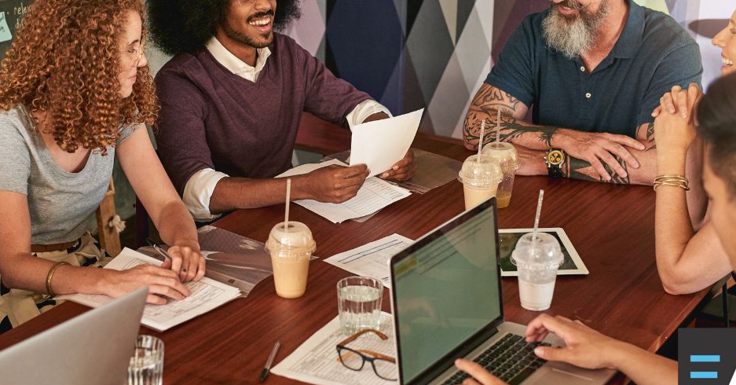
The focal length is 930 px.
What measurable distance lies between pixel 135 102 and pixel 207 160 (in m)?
0.31

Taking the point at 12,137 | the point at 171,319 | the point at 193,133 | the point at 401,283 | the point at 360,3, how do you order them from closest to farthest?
the point at 401,283 → the point at 171,319 → the point at 12,137 → the point at 193,133 → the point at 360,3

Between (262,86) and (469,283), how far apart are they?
136 centimetres

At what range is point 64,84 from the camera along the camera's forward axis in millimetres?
2051

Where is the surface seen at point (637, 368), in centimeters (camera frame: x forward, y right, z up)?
(157, 45, -29)

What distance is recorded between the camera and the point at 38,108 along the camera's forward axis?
2093 millimetres

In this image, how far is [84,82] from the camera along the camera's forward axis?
2.06 metres

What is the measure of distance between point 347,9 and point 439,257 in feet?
9.27

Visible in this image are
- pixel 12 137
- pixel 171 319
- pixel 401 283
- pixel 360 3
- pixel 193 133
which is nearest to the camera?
pixel 401 283

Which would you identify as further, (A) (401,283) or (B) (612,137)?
(B) (612,137)

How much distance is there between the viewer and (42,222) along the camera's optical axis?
2.22 meters

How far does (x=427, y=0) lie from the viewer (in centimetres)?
400

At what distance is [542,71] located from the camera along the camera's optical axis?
2.93 metres

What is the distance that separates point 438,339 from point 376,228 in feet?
2.27

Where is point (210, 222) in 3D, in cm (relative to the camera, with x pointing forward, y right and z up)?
(256, -44, -8)

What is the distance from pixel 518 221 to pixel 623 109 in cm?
78

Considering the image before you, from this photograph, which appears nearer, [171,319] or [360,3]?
[171,319]

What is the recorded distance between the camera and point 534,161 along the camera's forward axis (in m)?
2.60

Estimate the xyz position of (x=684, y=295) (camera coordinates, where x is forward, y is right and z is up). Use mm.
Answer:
(1922, 644, -209)

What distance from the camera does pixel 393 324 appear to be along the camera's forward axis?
4.63ft

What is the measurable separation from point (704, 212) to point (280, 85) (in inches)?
50.5

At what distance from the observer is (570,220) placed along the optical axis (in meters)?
2.30

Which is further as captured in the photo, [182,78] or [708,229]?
[182,78]
